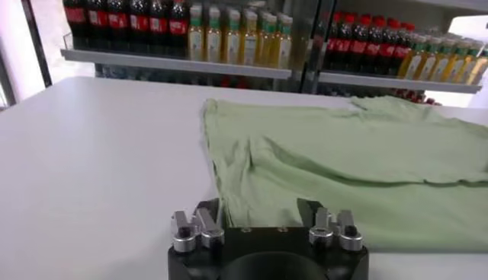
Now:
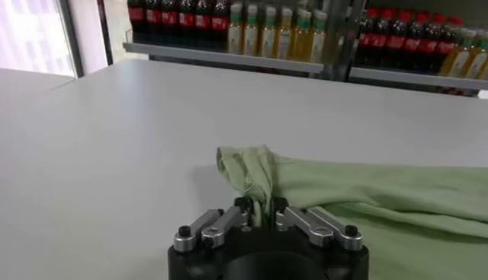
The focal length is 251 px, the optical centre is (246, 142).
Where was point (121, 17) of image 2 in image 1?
[56, 18]
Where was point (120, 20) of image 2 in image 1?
[54, 23]
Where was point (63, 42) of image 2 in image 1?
out of view
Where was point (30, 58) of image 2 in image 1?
out of view
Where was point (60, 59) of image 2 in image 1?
out of view
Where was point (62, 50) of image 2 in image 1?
out of view
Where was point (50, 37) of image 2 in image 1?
out of view
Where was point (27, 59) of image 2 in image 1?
out of view
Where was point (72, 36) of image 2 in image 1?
out of view
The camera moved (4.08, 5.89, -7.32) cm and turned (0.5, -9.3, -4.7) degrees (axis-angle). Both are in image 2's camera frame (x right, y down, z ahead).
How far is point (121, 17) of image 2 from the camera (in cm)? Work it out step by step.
In image 1: (56, 18)
Lens distortion: small
Without the rotation = (56, 18) rotated by (-0.5, 9.3, 4.7) degrees = (123, 20)
Shift in y = 20 - 17 = 3 px, too small to triangulate
Depth by eye ≈ 162.4 cm
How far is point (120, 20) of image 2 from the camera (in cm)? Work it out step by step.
In image 1: (54, 23)
Lens distortion: small
Without the rotation = (54, 23) rotated by (-0.5, 9.3, 4.7) degrees = (121, 25)
Shift in y = 25 - 20 = 5 px, too small to triangulate
Depth by eye ≈ 163.1 cm
